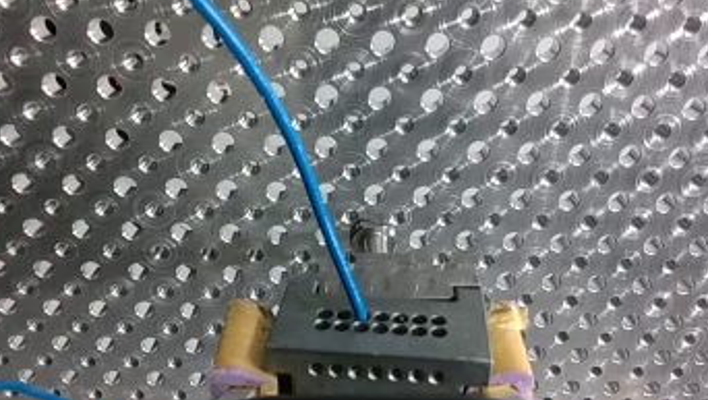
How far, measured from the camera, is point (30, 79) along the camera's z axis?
0.772 ft

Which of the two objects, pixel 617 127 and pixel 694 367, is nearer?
pixel 617 127

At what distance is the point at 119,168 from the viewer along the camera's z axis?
0.822ft

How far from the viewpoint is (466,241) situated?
266 mm

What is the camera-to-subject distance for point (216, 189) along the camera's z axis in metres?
0.25

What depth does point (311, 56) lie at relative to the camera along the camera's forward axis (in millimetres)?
231

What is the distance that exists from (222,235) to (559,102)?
0.479 feet

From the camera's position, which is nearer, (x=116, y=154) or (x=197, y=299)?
(x=116, y=154)

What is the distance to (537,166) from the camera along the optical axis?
0.818 feet

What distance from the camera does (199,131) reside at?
24.3cm

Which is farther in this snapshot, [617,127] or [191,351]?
[191,351]

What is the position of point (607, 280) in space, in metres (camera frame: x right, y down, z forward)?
(0.112, 0.036, 0.274)

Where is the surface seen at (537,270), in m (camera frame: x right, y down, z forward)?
(0.080, 0.031, 0.271)

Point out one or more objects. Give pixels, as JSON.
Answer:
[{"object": "blue cable", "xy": [284, 123]}, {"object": "black connector", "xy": [379, 330]}]

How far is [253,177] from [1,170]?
0.10 meters

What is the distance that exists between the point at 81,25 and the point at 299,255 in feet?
0.39

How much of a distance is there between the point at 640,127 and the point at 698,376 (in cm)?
13.8

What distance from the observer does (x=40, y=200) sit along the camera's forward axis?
0.846 ft
